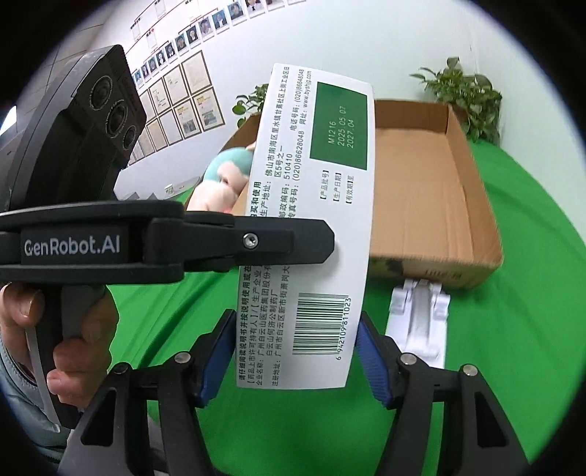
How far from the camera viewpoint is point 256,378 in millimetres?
103

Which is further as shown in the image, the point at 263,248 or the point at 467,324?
the point at 467,324

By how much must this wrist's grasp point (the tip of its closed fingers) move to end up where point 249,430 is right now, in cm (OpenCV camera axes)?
(-4.7, 14.4, 3.1)

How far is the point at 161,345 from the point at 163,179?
263.9cm

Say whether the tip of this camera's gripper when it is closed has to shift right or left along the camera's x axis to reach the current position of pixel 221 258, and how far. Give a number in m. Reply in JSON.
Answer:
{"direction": "left", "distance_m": 0.027}

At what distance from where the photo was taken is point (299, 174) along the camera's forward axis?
0.10 metres

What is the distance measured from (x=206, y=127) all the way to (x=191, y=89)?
405 mm

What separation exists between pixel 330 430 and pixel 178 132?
2.37 meters

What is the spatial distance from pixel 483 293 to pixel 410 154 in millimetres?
282

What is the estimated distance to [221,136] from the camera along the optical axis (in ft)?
5.40

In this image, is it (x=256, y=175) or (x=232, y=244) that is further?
(x=256, y=175)

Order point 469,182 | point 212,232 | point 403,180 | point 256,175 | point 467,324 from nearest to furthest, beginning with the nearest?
point 212,232 < point 256,175 < point 467,324 < point 469,182 < point 403,180

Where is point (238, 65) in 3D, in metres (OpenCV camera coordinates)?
(-0.409, -1.294, 1.156)

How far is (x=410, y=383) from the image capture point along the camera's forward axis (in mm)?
59

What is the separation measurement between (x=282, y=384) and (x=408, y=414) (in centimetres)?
7.5

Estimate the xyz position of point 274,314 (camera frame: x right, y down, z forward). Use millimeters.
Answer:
(-10, 32, 103)

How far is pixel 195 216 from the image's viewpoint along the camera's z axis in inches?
2.77

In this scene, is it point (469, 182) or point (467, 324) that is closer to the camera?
point (467, 324)

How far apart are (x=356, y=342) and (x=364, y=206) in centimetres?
7.3

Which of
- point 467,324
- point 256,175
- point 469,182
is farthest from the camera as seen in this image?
point 469,182

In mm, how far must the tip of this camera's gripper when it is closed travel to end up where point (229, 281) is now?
220

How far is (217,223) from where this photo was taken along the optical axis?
0.247 feet

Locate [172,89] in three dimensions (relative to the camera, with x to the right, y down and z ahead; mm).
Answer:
(-1131, -1446, 1414)

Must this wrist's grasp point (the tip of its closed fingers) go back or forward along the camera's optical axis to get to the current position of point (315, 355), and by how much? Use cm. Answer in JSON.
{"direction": "back", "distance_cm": 2.3}

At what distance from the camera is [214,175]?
0.33m

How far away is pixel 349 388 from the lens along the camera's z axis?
0.586 feet

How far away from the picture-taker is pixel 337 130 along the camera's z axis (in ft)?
0.35
